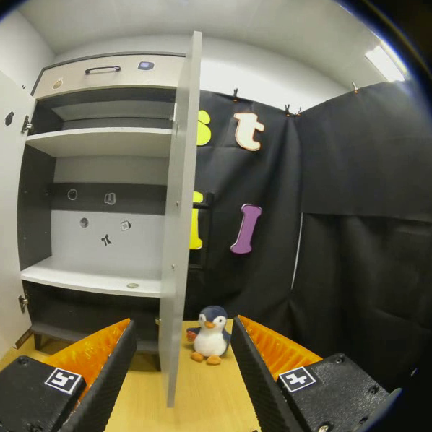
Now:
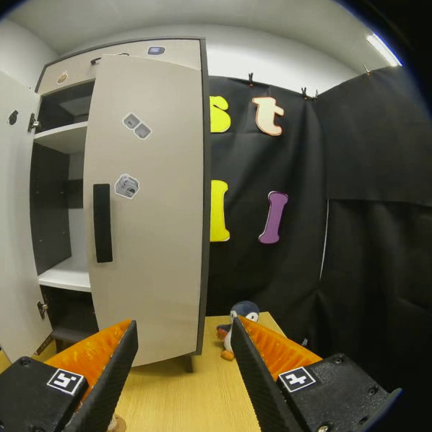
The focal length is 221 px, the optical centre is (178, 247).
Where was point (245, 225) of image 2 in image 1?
[219, 234]
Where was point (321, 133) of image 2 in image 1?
[299, 149]
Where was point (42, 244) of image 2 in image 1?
[26, 241]
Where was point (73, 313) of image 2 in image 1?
[53, 309]
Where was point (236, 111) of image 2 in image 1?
[217, 125]
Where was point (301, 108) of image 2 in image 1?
[282, 124]
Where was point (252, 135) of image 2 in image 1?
[230, 149]
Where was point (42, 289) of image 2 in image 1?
[23, 284]
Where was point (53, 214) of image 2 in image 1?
[37, 213]
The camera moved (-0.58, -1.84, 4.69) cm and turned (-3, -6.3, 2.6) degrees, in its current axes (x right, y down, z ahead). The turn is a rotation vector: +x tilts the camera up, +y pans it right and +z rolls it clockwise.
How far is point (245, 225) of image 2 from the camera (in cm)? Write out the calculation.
In image 1: (219, 234)
Lens distortion: small
Corrected for the turn = (219, 234) rotated by (3, 6.3, -2.6) degrees = (244, 219)
Parallax in y = 219 − 225 = -6 px, too small to triangulate
Estimated depth ≈ 100.7 cm
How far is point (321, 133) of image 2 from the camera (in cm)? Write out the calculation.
In image 1: (299, 149)
Lens distortion: too large to triangulate
Estimated depth ≈ 86.8 cm
